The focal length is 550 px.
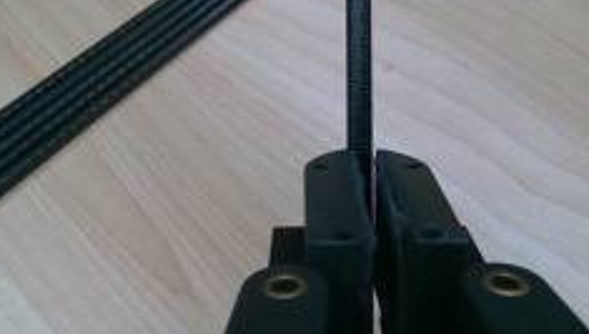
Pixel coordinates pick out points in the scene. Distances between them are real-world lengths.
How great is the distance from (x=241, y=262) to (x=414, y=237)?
4.50 inches

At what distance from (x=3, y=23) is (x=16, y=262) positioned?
106 millimetres

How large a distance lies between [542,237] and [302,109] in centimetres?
9.6

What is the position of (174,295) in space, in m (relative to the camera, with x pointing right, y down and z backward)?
(-0.039, 0.042, -0.180)

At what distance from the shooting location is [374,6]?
8.86 inches

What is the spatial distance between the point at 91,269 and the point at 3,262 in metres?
0.030

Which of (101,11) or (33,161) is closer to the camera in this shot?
(33,161)

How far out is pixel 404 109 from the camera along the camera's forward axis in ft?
0.670

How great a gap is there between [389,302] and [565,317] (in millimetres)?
28

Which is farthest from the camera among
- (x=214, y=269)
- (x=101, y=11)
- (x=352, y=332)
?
(x=101, y=11)

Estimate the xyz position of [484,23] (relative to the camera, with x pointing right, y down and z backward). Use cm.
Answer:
(7.8, -5.9, -21.9)

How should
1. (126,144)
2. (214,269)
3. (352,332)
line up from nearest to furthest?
(352,332), (214,269), (126,144)

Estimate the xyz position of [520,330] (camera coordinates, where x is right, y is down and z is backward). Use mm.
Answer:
(26, 18, -61)

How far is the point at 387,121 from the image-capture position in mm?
202

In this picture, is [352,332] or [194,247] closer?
[352,332]

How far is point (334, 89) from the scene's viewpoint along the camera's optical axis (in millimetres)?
209

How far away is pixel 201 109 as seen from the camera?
209 millimetres

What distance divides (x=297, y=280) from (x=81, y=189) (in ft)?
0.481

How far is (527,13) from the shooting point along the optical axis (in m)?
0.220

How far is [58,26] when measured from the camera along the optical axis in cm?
22.8

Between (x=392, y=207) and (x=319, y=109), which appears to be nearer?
(x=392, y=207)

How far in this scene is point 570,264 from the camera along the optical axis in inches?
6.94

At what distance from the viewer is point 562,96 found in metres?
0.203
